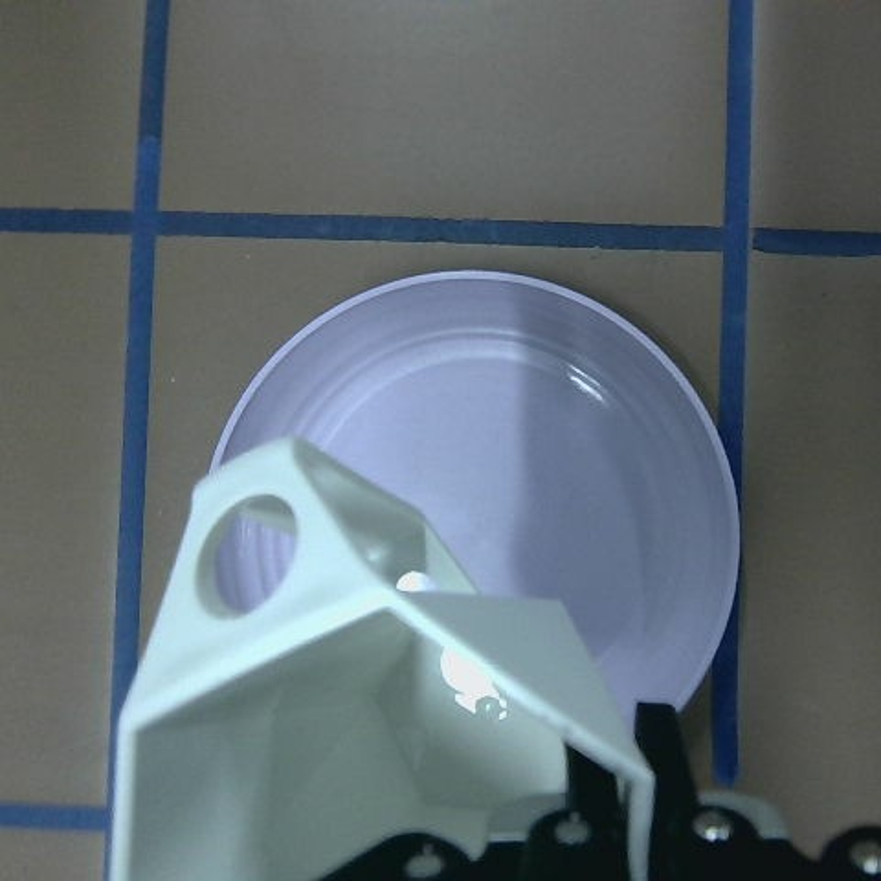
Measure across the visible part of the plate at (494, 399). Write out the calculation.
Actual span ~ 18.4 cm
Edge pixels: (309, 325), (734, 583)
Span in pixels = sqrt((734 - 309)**2 + (583 - 325)**2) = 497 px
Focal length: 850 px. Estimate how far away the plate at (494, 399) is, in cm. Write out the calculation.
Depth = focal length * actual span / span in pixels = 850 * 18.4 / 497 = 31.5 cm
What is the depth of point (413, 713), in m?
0.23
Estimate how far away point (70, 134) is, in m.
0.34
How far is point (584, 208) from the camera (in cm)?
34.1
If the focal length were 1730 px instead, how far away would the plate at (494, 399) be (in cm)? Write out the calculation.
Depth = focal length * actual span / span in pixels = 1730 * 18.4 / 497 = 64.0 cm
